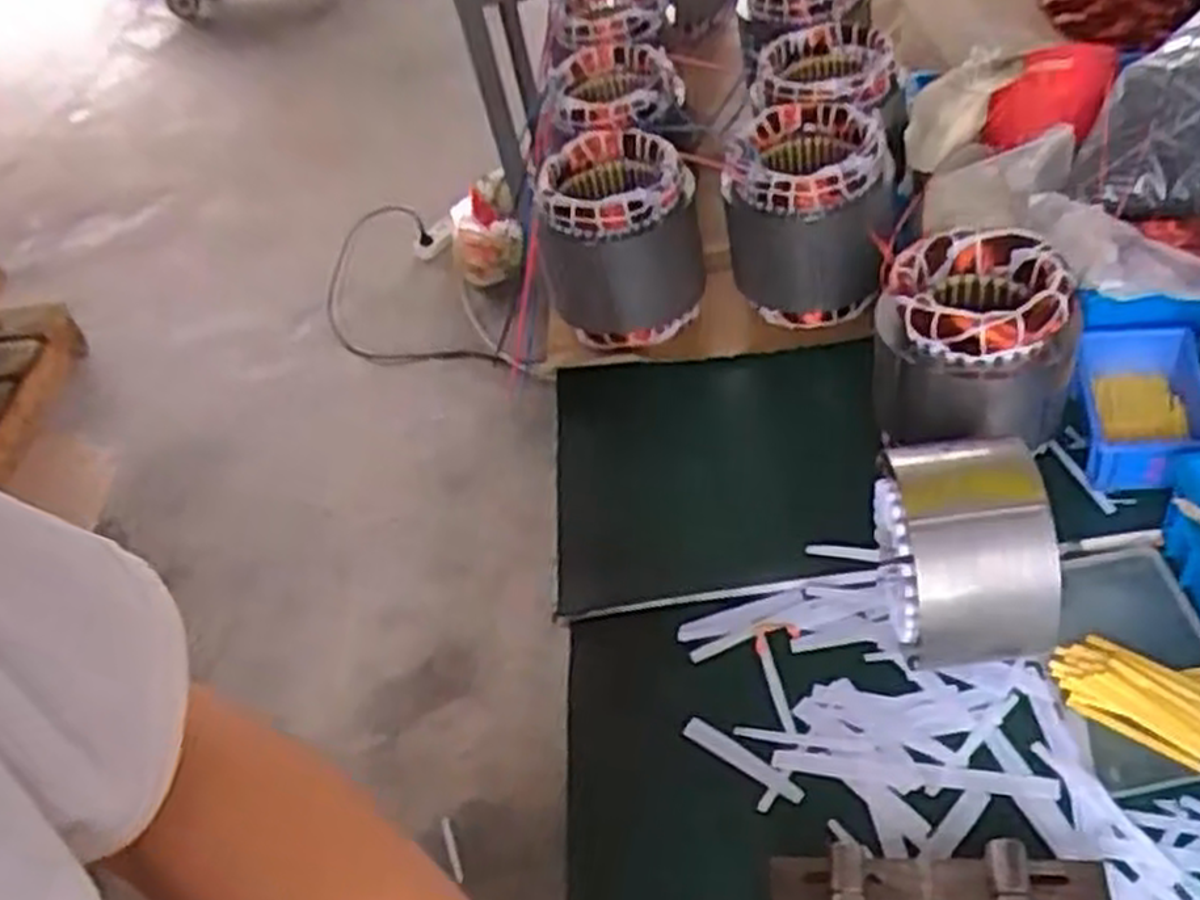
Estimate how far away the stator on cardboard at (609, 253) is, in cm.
101.0
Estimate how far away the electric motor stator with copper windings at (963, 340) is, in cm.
81.5
